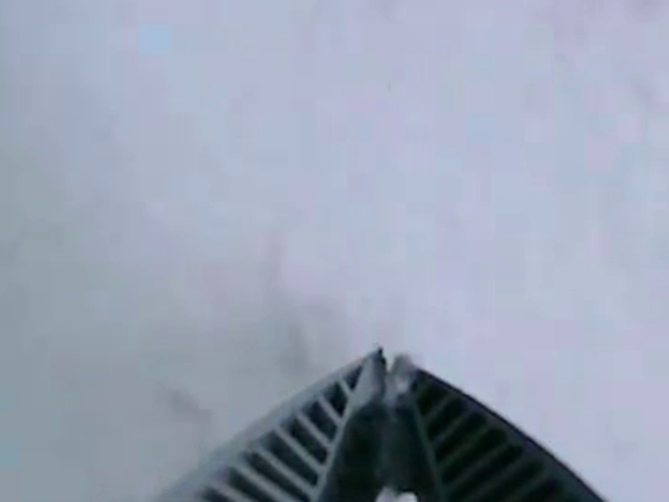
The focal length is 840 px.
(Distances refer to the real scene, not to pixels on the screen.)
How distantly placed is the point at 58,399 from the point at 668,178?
0.103 meters

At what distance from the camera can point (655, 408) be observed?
5.07 inches

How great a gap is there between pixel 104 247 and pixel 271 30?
44mm

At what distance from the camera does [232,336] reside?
137 mm

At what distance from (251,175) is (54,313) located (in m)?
0.038

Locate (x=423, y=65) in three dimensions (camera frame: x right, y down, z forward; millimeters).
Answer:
(14, -30, 135)

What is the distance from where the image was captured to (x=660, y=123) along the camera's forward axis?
130 millimetres

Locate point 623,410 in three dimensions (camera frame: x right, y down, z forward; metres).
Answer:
(0.045, 0.025, 0.129)

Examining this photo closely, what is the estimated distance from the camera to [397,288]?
13.4 centimetres

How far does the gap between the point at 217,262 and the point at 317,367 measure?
2.3cm

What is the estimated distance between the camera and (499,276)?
0.434ft

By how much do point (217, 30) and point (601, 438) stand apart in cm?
8.9

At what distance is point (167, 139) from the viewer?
0.139m

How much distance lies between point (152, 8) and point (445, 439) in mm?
84

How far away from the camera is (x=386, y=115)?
135mm

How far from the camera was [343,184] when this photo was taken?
5.34 inches

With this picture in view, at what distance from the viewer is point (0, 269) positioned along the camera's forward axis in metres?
0.142

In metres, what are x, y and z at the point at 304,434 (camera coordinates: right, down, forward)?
(-0.004, 0.024, 0.110)
